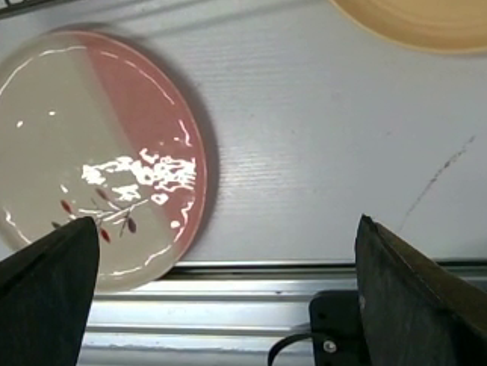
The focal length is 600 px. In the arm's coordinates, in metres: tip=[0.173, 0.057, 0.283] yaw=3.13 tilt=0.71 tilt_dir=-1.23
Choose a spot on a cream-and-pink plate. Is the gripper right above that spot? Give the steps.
Cream-and-pink plate: pixel (83, 132)
Going straight down, the gripper lands at: (356, 104)
Offset right in the image ≈ -0.209 m
Offset up in the image ≈ -0.029 m
Image right, in the arm's axes = (cos(yaw), sin(yaw)) = (cos(3.13), sin(3.13)) = (-1.000, 0.012)
Image up, in the arm's axes = (-sin(yaw), cos(yaw)) = (-0.012, -1.000)
Move = offset right * image right + offset up * image up = -0.209 * (-1.000, 0.012) + (-0.029) * (-0.012, -1.000) = (0.209, 0.026) m
New position = tip + move = (0.173, 0.057) + (0.209, 0.026) = (0.382, 0.083) m
Distance to move = sqrt(0.209^2 + 0.026^2) = 0.211 m
Lined up (within 0.02 m)? 0.211 >= 0.02, so no
